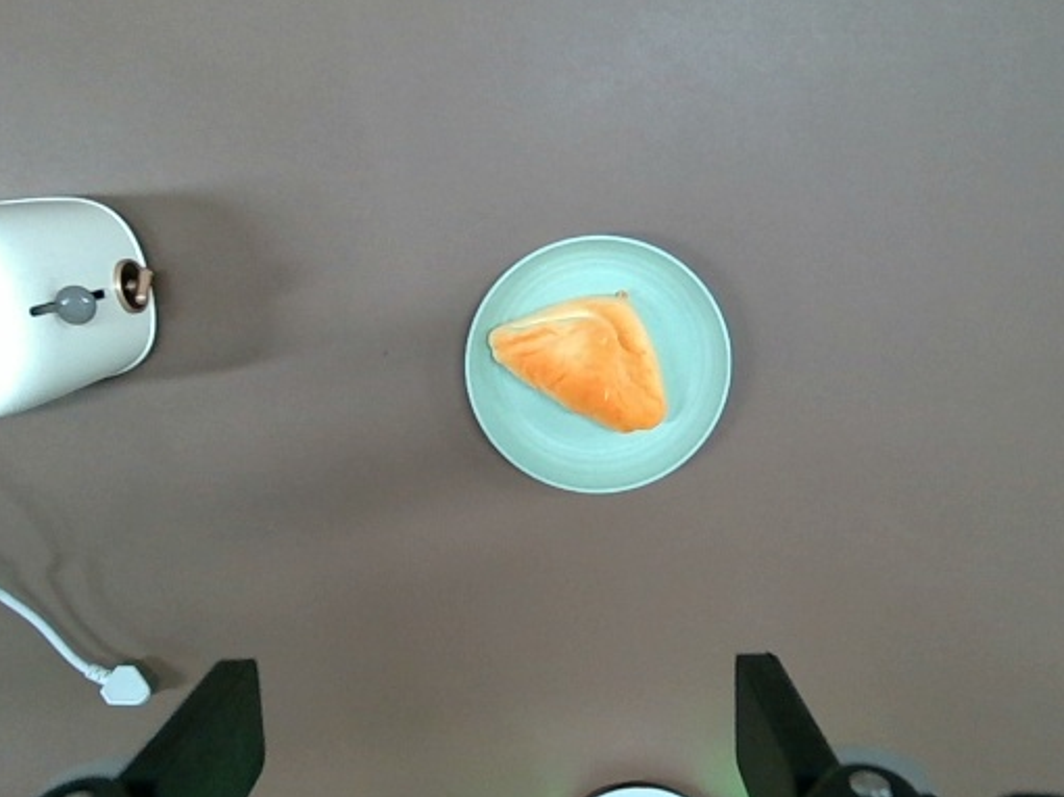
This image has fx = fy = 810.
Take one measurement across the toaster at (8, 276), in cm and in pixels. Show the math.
Physical size ~ 13.5 cm
Edge pixels: (0, 201), (24, 410)
Apparent size = sqrt((24 - 0)**2 + (410 - 201)**2) = 210 px
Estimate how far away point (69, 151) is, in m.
0.60
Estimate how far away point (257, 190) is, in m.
0.60
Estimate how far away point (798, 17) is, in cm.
56.5
